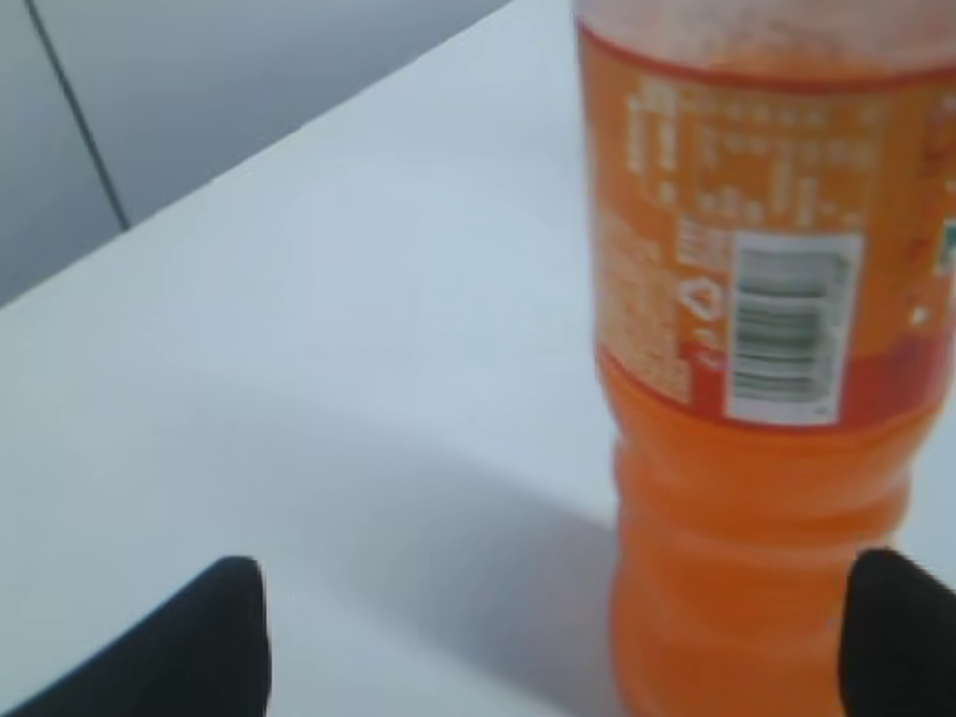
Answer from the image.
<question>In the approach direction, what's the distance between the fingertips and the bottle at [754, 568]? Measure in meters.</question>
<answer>0.039 m</answer>
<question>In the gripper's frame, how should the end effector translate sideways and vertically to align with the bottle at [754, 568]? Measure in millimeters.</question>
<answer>37 mm right / 21 mm down</answer>
